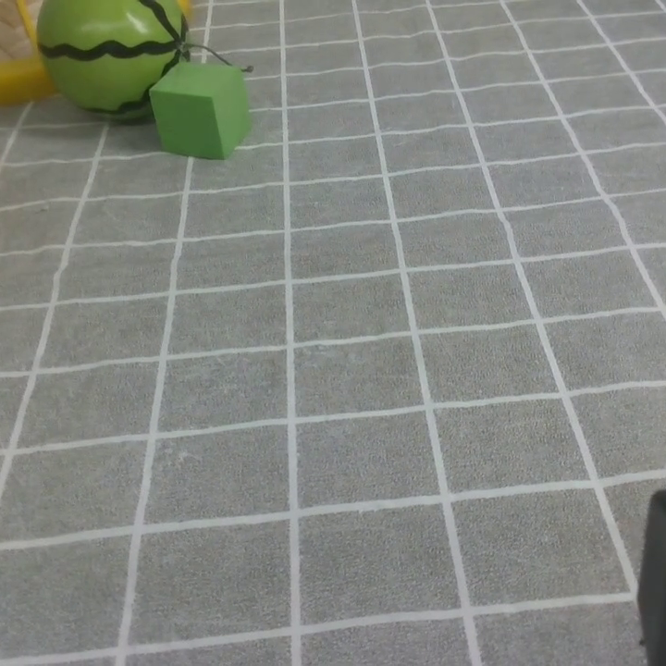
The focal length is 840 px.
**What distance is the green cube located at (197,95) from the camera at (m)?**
0.403 m

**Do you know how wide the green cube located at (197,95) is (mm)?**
48 mm

